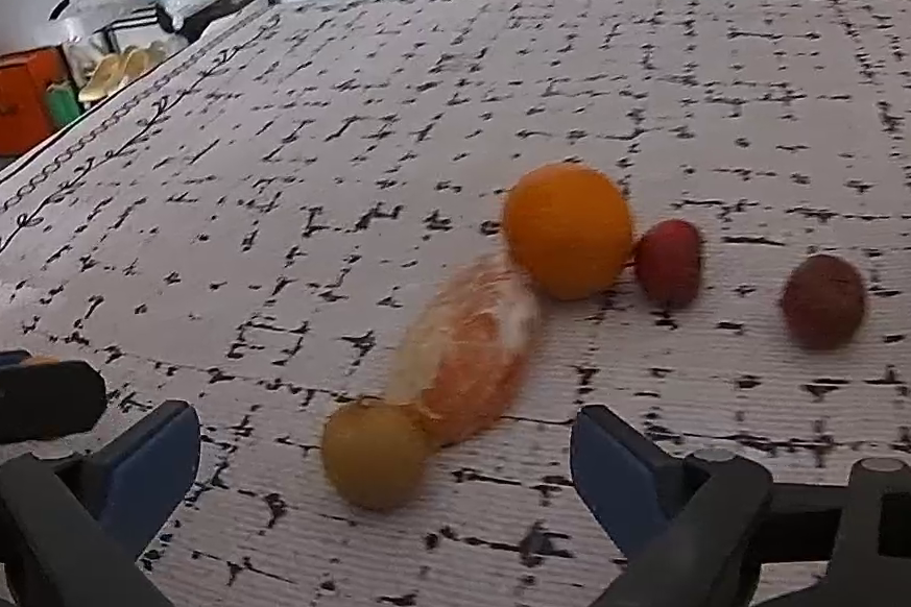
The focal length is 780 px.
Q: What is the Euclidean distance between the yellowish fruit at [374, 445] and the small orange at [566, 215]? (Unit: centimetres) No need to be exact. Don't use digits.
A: nine centimetres
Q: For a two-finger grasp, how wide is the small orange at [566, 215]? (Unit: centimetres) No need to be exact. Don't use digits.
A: four centimetres
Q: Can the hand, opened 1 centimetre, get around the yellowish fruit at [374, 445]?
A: no
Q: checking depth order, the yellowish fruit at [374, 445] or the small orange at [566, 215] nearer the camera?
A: the yellowish fruit
